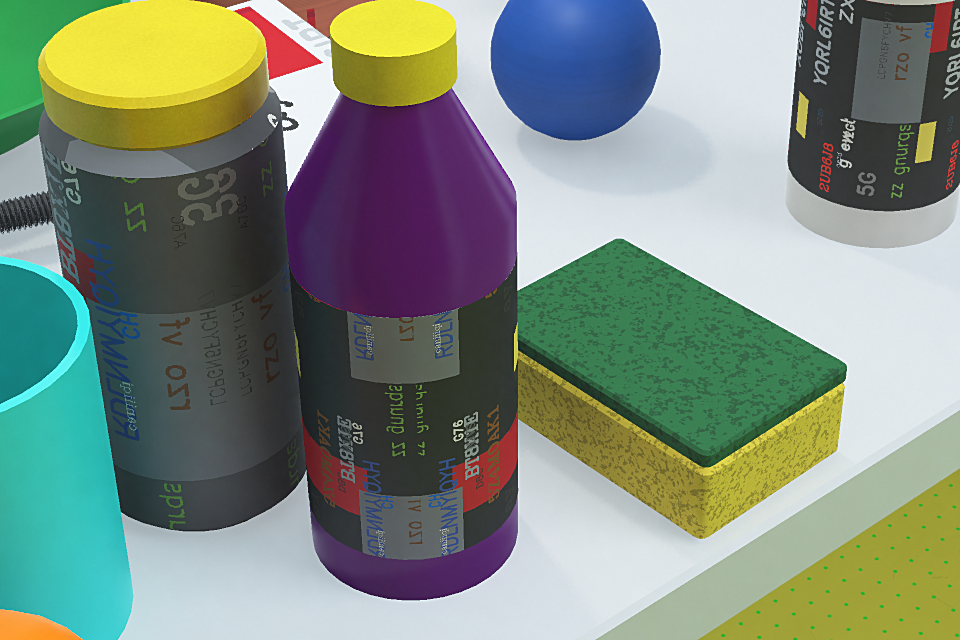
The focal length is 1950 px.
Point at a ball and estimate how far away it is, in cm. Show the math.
Location: (575, 64)
Edges: (491, 70), (658, 70)
Apparent size = 658 - 491 = 167 px
True size: about 6.0 cm
Depth = focal length * true size / apparent size = 1950 * 6.0 / 167 = 70.1 cm
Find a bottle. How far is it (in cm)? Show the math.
Location: (405, 316)
Edges: (292, 301), (517, 298)
Apparent size = sqrt((517 - 292)^2 + (301 - 298)^2) = 225 px
True size: about 5.7 cm
Depth = focal length * true size / apparent size = 1950 * 5.7 / 225 = 49.4 cm
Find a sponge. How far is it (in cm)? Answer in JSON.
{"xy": [672, 386], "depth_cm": 55.2}
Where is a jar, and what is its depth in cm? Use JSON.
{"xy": [179, 254], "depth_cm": 49.3}
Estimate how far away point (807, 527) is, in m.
0.57
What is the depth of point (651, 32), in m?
0.70
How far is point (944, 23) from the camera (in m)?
0.62
